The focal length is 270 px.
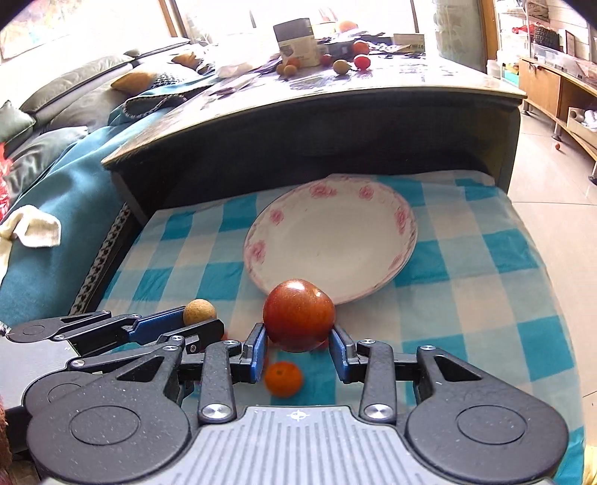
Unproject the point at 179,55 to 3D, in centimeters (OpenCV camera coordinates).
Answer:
(-78.9, -137.4, 131.8)

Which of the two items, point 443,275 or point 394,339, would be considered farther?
point 443,275

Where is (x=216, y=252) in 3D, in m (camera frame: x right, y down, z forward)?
(-0.108, -0.015, 0.355)

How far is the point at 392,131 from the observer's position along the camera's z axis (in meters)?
0.301

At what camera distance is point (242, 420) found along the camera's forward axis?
0.175 feet

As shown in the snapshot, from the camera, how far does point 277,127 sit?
31.6cm

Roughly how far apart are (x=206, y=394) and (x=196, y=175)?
1.278 feet

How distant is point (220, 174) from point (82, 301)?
11.81 inches

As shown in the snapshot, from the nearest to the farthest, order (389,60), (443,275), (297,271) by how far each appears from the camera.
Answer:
(443,275) < (297,271) < (389,60)

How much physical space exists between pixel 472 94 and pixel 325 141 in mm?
198

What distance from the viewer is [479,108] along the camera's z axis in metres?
0.245

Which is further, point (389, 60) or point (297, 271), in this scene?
point (389, 60)

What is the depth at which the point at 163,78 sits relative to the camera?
0.979m

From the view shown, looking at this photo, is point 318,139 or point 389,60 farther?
point 389,60

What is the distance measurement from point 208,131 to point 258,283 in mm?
218

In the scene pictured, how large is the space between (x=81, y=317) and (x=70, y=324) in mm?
16

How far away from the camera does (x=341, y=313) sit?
25.3 centimetres

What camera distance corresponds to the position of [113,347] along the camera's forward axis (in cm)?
15.1

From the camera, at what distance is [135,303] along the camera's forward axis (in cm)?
33.0

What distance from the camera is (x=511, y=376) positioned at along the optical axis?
0.162m

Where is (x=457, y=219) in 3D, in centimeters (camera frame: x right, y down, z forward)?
(18.4, -5.1, 28.1)

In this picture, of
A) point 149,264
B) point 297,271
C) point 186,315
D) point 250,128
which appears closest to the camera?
point 186,315

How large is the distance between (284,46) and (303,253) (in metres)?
0.531
